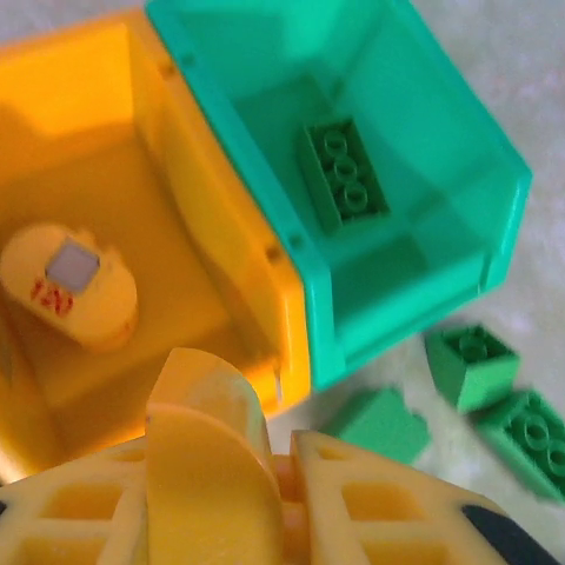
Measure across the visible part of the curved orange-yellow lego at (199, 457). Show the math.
Physical size ~ 1.9 cm
Edge pixels: (145, 460), (271, 454)
Size in pixels = sqrt((271 - 145)**2 + (460 - 454)**2) = 126 px
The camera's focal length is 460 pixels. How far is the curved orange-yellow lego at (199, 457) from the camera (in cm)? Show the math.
Depth = focal length * physical size / size in pixels = 460 * 1.9 / 126 = 6.9 cm
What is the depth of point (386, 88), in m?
0.24
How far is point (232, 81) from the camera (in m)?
0.26
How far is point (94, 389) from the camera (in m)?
0.22
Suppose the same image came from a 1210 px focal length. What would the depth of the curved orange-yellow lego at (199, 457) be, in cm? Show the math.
Depth = focal length * physical size / size in pixels = 1210 * 1.9 / 126 = 18.2 cm
